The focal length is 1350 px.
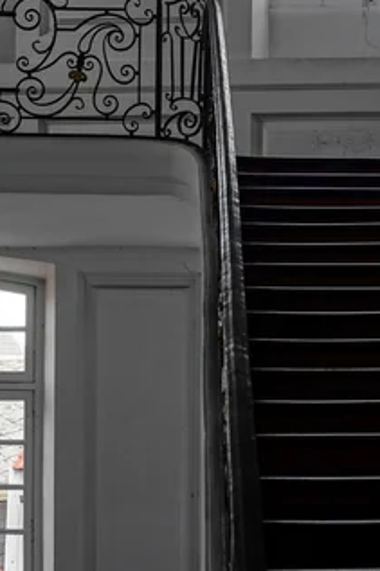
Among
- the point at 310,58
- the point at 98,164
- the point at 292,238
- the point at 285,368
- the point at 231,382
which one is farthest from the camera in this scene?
the point at 310,58

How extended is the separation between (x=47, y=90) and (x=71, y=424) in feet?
8.52

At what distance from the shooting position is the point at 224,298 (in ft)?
14.9

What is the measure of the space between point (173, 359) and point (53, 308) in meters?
1.05

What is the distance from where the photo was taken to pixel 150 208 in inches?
346

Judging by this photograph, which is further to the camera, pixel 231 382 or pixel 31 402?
pixel 31 402

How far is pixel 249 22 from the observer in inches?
404

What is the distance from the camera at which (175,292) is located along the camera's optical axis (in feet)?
34.9

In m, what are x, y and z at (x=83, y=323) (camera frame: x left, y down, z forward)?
(0.84, 0.30, 10.66)

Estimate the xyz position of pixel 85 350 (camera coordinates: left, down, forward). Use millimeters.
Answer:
(822, 509, 10648)

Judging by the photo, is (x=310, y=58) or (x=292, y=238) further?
(x=310, y=58)

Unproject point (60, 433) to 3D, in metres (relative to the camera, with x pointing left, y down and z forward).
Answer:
(1.01, 1.15, 10.59)

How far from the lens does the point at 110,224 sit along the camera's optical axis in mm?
9411

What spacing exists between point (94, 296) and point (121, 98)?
5.21 ft

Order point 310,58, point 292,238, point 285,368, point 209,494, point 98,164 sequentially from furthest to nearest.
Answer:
point 310,58, point 98,164, point 292,238, point 285,368, point 209,494

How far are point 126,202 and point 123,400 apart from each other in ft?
8.12

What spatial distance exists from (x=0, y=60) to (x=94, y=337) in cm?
242

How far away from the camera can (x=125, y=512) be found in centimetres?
1060

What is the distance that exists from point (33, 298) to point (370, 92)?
3.33 metres

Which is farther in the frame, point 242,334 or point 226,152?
point 226,152

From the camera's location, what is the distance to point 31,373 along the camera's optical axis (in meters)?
11.3

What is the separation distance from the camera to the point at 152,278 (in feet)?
34.8

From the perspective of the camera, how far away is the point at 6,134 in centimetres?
821
